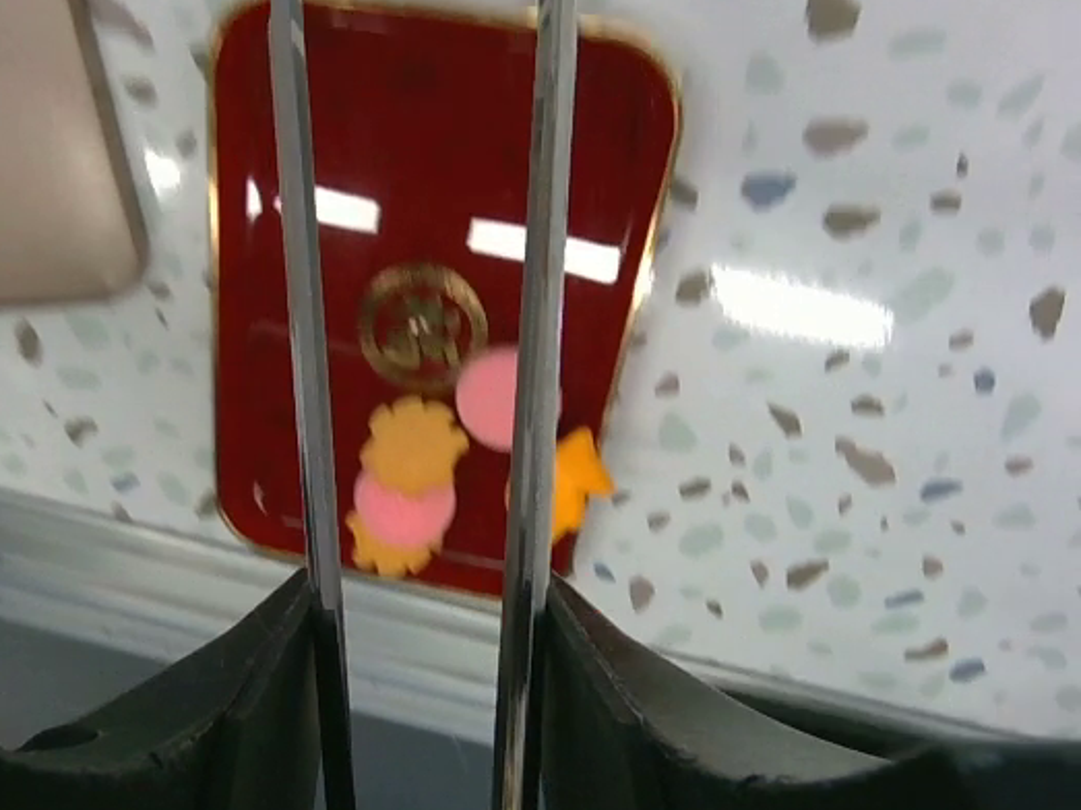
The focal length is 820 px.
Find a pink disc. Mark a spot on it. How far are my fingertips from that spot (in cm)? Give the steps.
Where the fingertips would meet: pixel (428, 587), depth: about 14.9 cm
Pink disc: pixel (404, 519), depth: about 36.1 cm
Ahead = object depth - fingertip depth = 36.1 - 14.9 = 21.2 cm
Right of the fingertips: about -1.3 cm
Down from the fingertips: about -0.5 cm
Distance = sqrt(ahead^2 + right^2 + down^2) = sqrt(21.2^2 + (-1.3)^2 + (-0.5)^2) = 21.2 cm
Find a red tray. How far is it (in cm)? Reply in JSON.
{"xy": [416, 94], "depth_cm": 29.5}
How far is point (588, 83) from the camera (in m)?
0.28
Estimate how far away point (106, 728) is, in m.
0.08
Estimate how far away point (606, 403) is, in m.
0.33
